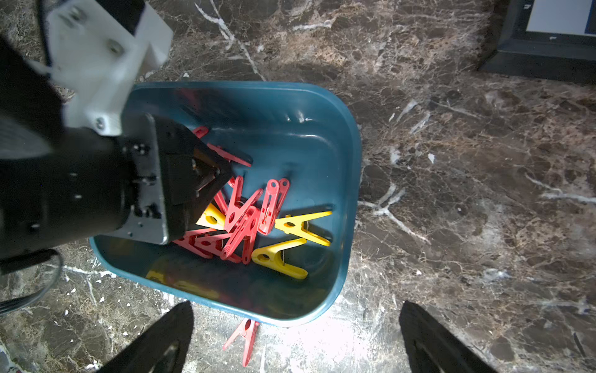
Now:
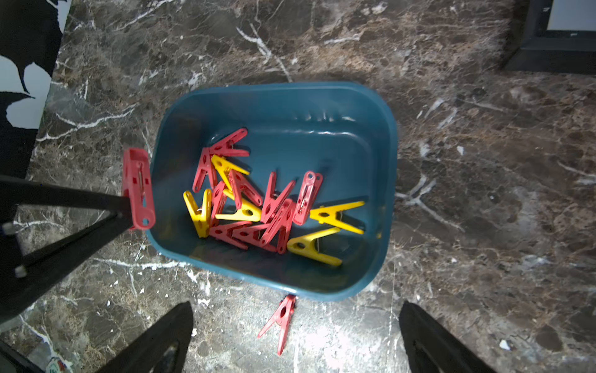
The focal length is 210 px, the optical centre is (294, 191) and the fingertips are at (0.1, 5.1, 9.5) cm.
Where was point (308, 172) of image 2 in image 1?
[271, 180]
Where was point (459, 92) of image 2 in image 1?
[433, 94]
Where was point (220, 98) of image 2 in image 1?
[176, 92]
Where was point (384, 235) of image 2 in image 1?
[346, 246]
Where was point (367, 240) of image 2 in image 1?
[333, 252]
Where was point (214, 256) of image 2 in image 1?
[175, 268]
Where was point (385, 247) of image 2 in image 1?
[347, 259]
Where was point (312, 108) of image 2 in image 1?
[277, 109]
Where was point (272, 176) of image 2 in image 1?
[238, 181]
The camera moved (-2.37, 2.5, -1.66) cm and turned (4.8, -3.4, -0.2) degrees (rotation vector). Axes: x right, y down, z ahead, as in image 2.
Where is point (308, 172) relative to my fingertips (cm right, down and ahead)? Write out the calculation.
In image 1: (271, 180)
Lens distortion: small
Without the rotation = (271, 180) rotated by (-4.8, 3.4, 0.2) degrees = (284, 198)
Parallax in y = 198 - 172 = 26 px
Pixels from centre = 198 - 191 = 7 px
Depth = (focal length · move down - pixels from centre · move ahead) / parallax = (210 · 2.5 - 7 · (-1.66)) / 26 = (525 - (-11.62)) / 26 = 536.62 / 26 = 20.6 cm
Right of the camera ≈ 1.4 cm
Down from the camera ≈ -1.7 cm
Offset = (right, down, depth) - fingertips = (1.4, -1.7, 20.6) - (0.1, 5.1, 9.5) = (1.3, -6.8, 11.1) cm
Between the fingers? no
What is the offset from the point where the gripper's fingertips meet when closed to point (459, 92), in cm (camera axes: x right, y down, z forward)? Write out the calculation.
In image 1: (433, 94)
Lens distortion: small
Without the rotation = (433, 94) rotated by (-4.8, 3.4, 0.2) degrees = (447, 112)
Parallax in y = 112 - 92 = 20 px
Pixels from centre = 112 - 191 = -79 px
Depth = (focal length · move down - pixels from centre · move ahead) / parallax = (210 · 2.5 - (-79) · (-1.66)) / 20 = (525 - 131.14) / 20 = 393.86 / 20 = 19.7 cm
Right of the camera ≈ 15.6 cm
Down from the camera ≈ -8.7 cm
Offset = (right, down, depth) - fingertips = (15.6, -8.7, 19.7) - (0.1, 5.1, 9.5) = (15.5, -13.8, 10.2) cm
Between the fingers? no
